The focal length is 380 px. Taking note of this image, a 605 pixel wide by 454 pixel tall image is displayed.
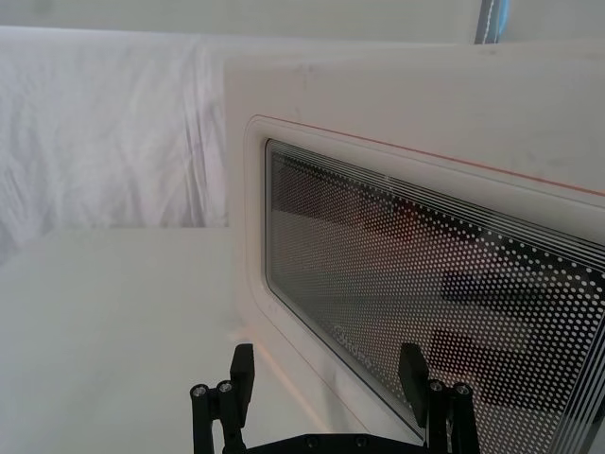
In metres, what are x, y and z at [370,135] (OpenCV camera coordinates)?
(0.031, -0.045, 0.182)

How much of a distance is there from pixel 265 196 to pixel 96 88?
1.562 ft

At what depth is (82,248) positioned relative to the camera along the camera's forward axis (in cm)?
54.3

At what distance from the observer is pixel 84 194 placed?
657mm

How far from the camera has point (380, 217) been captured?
193mm

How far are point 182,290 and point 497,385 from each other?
0.368 m

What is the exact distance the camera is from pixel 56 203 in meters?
0.657

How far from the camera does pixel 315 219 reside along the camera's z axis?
0.803 feet

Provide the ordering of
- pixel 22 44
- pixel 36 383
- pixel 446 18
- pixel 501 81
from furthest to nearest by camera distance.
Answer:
pixel 446 18, pixel 22 44, pixel 36 383, pixel 501 81

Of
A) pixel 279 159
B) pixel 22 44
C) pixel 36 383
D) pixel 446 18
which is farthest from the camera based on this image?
pixel 446 18

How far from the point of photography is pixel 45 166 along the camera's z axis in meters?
0.634

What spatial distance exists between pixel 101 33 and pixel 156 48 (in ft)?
0.282

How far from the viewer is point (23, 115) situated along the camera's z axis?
1.976 ft

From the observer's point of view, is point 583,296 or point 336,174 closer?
point 583,296

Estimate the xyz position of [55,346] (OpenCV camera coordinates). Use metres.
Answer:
(-0.240, 0.114, 0.356)

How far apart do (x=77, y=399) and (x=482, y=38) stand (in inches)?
39.12

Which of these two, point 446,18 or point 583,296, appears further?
point 446,18

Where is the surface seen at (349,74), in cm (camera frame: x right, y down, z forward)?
(2.1, -7.5, 18.2)

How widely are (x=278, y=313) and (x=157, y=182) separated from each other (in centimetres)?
45.0

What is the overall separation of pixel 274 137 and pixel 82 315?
0.306 m

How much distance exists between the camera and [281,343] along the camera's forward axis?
0.317 meters

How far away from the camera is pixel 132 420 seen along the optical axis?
28.6 centimetres

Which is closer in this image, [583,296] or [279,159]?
[583,296]
